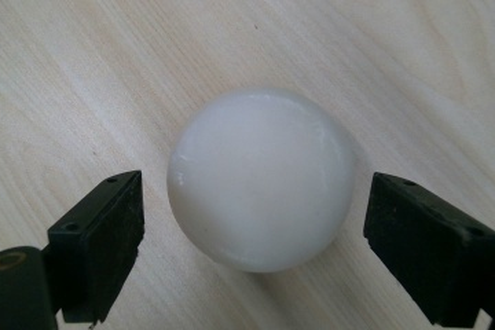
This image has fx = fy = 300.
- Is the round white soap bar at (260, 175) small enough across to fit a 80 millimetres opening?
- yes
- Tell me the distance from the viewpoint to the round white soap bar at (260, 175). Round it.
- 10 centimetres
